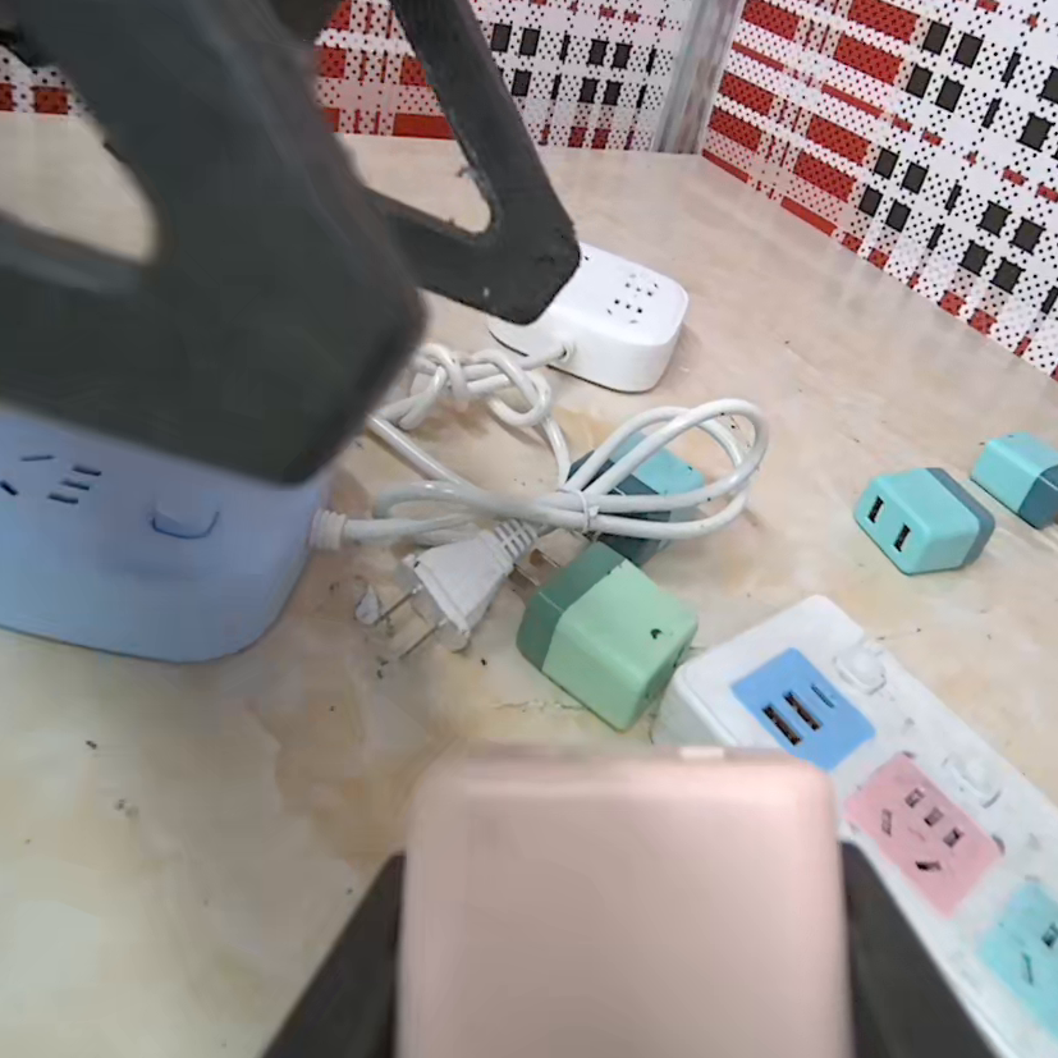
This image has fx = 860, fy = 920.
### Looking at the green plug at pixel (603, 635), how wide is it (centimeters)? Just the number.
4.6

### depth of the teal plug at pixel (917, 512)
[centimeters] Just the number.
37.5

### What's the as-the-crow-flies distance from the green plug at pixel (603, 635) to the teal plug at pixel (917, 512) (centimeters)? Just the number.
17.9

